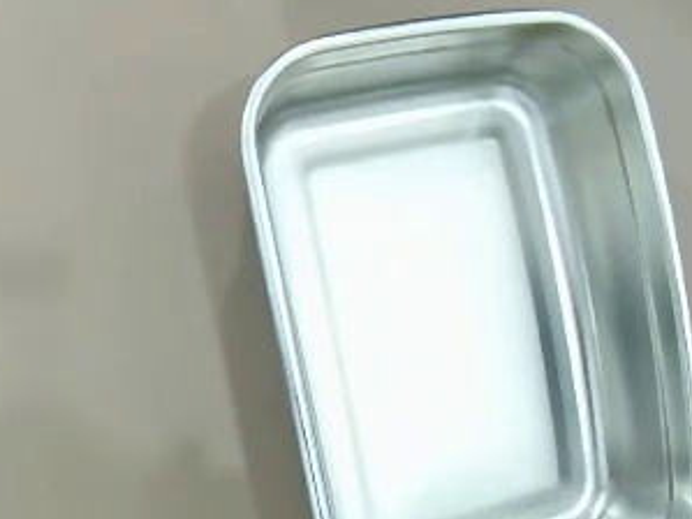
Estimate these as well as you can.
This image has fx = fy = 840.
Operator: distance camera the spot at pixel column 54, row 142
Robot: around 27.0 cm
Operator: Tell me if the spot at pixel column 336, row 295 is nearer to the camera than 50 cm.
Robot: yes
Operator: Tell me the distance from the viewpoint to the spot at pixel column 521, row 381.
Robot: around 29.8 cm
